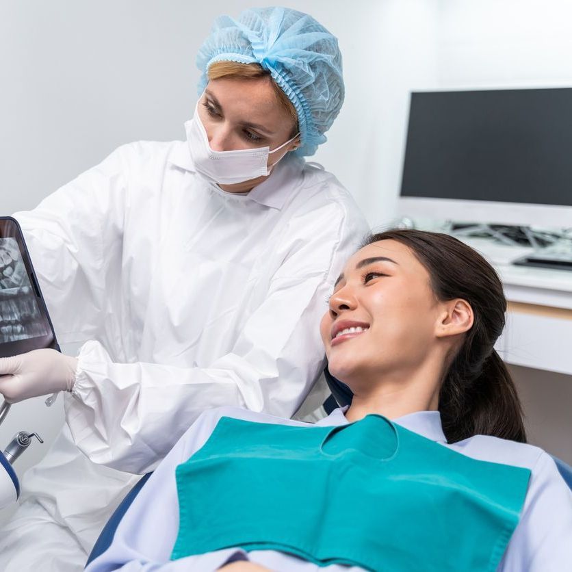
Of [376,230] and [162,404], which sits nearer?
[162,404]

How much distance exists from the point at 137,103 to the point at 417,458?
4.36 ft

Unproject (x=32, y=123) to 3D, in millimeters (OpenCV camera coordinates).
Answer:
(-634, -406, 1624)

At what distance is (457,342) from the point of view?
1286 millimetres

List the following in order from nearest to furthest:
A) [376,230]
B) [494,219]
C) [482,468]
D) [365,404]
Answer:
[482,468] < [365,404] < [376,230] < [494,219]

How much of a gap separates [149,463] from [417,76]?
7.12 ft

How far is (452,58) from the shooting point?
9.18 feet

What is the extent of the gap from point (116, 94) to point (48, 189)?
0.33m

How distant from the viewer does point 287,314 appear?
4.20ft

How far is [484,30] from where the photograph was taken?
268 cm

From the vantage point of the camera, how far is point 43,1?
1.59 metres

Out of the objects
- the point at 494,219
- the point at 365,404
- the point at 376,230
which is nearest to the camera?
the point at 365,404

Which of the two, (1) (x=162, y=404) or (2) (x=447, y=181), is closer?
(1) (x=162, y=404)

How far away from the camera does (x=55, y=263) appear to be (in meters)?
1.38

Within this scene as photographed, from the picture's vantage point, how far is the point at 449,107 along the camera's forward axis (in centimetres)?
245

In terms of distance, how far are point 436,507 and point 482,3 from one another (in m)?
2.35

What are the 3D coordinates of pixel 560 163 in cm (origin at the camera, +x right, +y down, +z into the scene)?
(95, -43, 225)

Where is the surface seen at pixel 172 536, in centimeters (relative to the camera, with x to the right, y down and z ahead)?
(-18, 39, 101)

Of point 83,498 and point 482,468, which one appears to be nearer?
point 482,468

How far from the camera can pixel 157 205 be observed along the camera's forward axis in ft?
5.05

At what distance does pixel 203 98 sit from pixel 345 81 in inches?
45.8

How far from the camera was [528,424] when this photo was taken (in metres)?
2.33

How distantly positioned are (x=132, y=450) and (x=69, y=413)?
129 millimetres
